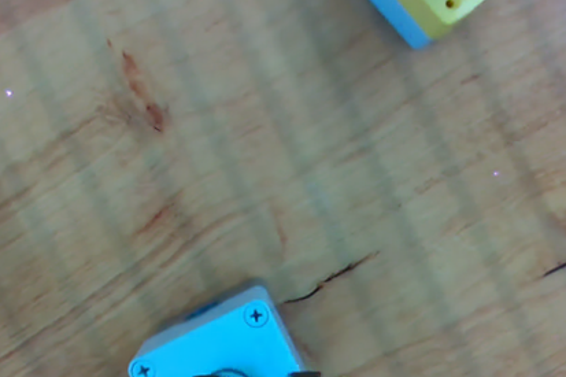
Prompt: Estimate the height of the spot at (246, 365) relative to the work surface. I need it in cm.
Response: 8.5

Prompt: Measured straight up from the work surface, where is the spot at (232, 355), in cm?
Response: 8.5

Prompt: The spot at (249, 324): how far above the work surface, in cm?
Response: 8.4

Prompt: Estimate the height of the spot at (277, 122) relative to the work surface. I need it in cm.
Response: 0.0

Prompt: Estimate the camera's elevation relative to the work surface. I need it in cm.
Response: 38.0

